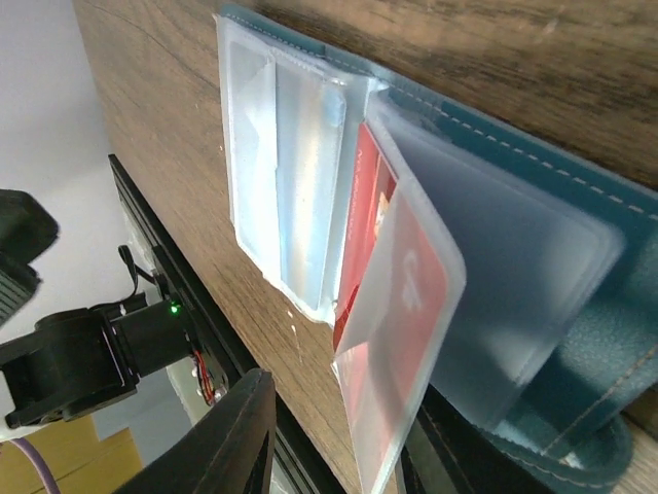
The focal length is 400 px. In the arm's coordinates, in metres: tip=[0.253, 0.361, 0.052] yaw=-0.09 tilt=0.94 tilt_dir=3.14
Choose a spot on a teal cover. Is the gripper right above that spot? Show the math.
Teal cover: pixel (596, 360)
Spot straight below the gripper: (361, 375)
Offset right in the image ~ 0.038 m
Offset up in the image ~ 0.022 m
Image right, in the arm's axes = (cos(yaw), sin(yaw)) = (cos(-0.09), sin(-0.09)) = (0.996, -0.090)
Image up, in the arm's axes = (-sin(yaw), cos(yaw)) = (0.090, 0.996)
Move = offset right * image right + offset up * image up = 0.038 * (0.996, -0.090) + 0.022 * (0.090, 0.996) = (0.040, 0.018) m
New position = tip + move = (0.253, 0.361) + (0.040, 0.018) = (0.293, 0.379) m
Length of the move = sqrt(0.040**2 + 0.018**2) = 0.044 m
Lined up (within 0.02 m)? 0.044 >= 0.02, so no
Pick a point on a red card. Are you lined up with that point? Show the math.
Red card: pixel (411, 298)
Spot straight below the gripper: (361, 375)
Offset right in the image ~ 0.017 m
Offset up in the image ~ 0.037 m
Image right, in the arm's axes = (cos(yaw), sin(yaw)) = (cos(-0.09), sin(-0.09)) = (0.996, -0.090)
Image up, in the arm's axes = (-sin(yaw), cos(yaw)) = (0.090, 0.996)
Move = offset right * image right + offset up * image up = 0.017 * (0.996, -0.090) + 0.037 * (0.090, 0.996) = (0.020, 0.035) m
New position = tip + move = (0.253, 0.361) + (0.020, 0.035) = (0.273, 0.396) m
Length of the move = sqrt(0.020**2 + 0.035**2) = 0.040 m
Lined up (within 0.02 m)? 0.040 >= 0.02, so no
